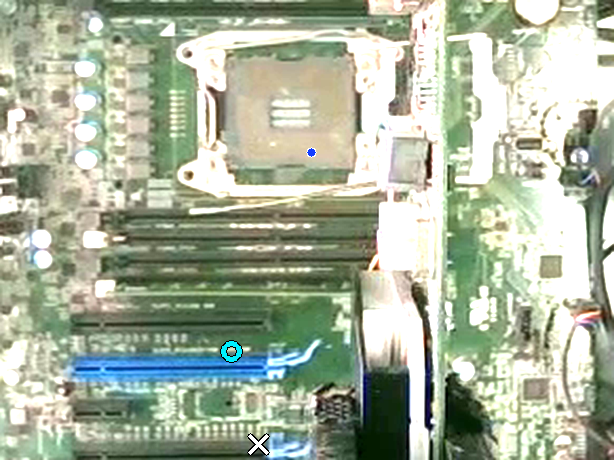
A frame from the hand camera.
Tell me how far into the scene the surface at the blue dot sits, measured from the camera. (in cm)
38.1 cm

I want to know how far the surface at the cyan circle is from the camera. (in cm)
39.1 cm

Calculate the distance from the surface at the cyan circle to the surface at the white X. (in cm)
4.6 cm

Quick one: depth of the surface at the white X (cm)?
39.7 cm

